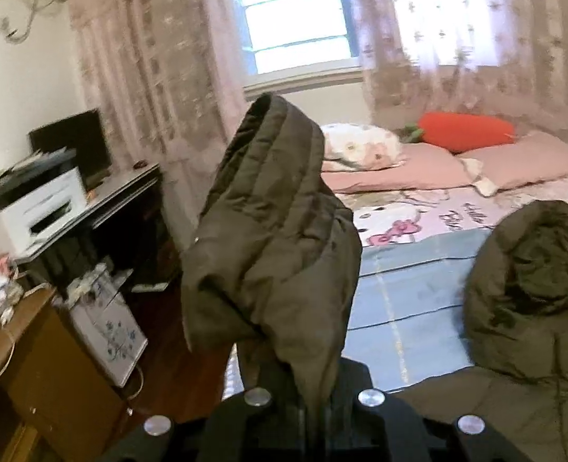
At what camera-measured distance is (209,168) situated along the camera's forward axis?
145.3 centimetres

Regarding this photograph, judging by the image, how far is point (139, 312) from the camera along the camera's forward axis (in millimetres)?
1611

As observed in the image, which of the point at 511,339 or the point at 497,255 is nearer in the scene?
the point at 511,339

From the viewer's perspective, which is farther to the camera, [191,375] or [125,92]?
[125,92]

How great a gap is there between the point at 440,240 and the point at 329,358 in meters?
0.76

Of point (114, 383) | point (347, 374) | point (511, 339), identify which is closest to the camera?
point (347, 374)

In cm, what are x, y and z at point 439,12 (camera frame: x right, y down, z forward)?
(65.9, -99.0, 107.6)

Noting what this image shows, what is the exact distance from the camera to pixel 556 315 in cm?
38.7

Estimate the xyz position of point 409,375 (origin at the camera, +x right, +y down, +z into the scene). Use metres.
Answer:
(0.195, 0.227, 0.446)

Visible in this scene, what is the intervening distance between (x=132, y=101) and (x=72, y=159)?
54.7 cm

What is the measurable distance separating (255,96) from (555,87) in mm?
1546

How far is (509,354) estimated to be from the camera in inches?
14.22

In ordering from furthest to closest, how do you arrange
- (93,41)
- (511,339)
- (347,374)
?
(93,41) → (511,339) → (347,374)

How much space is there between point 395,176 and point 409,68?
1.850ft

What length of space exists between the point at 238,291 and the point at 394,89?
144.0 centimetres

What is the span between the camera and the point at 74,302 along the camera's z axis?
3.183 ft

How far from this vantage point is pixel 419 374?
17.43 inches

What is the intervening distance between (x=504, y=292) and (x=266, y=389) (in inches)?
19.28

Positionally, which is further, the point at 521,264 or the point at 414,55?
the point at 414,55

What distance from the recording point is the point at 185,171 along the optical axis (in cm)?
149.6

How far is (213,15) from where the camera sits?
4.047 feet

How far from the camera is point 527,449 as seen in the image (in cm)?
24.9

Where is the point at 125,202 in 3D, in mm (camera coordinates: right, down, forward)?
(-692, -130, 1297)
